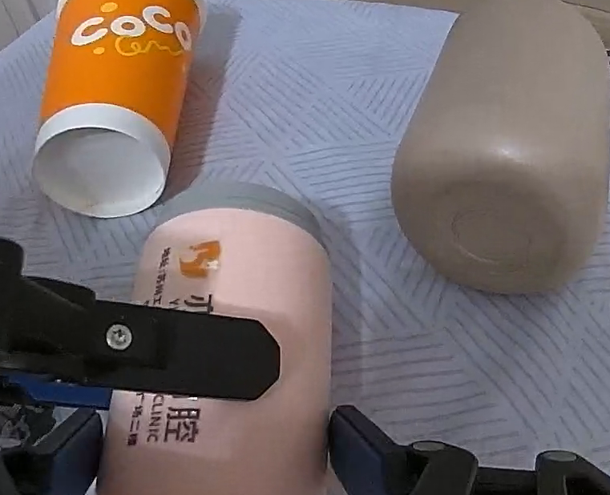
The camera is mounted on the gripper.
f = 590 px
whats closer to the camera pixel (227,374) or the brown cup seen at (501,165)
=> pixel (227,374)
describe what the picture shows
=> A black gripper reaches around a pink cylindrical container with printed text, with an orange and white paper cup and a taupe rounded container nearby on a patterned cloth.
What's the spatial distance between the brown cup seen at (501,165) and the orange paper cup seen at (116,109)? [millimeters] Just the number.
=> 152
Let me know the depth of the orange paper cup seen at (116,109). [millimeters] Just the number.
=> 233
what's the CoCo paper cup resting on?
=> It's resting on a pale bluish-grey cloth with a line pattern.
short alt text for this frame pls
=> Gripper over containers on patterned cloth
